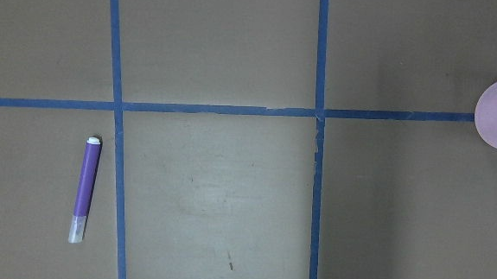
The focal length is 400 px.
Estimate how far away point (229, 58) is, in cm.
46.5
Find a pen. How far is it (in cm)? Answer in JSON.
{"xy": [91, 158], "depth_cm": 47.5}
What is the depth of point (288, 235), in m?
0.492
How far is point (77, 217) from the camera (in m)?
0.487
